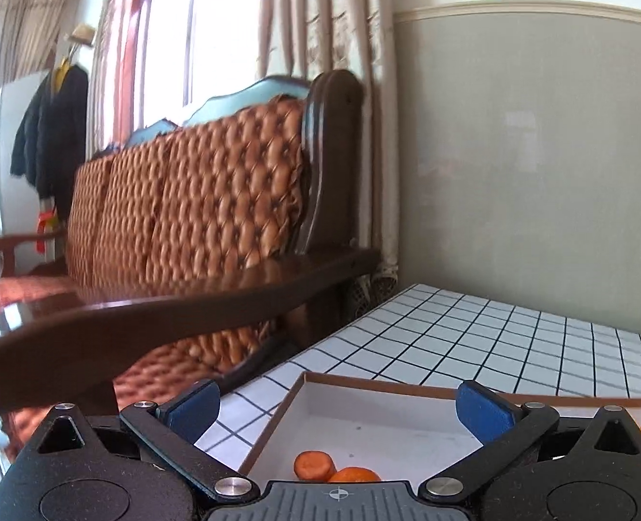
The depth gap between the spot at <472, 333> and the farther spot at <447, 136> is 0.155m.
Seen from the camera, the spot at <635, 333> lies further off than the spot at <37, 367> by about 0.208m.
The spot at <530, 280> sits 0.553m from the camera.
The real-world distance between the spot at <447, 136> and the spot at <143, 340> is approximately 0.584m.
Going straight from the spot at <516, 44> to the spot at <37, 367> covers 0.788m.
The camera is separated from the spot at <143, 340> by 0.303m.
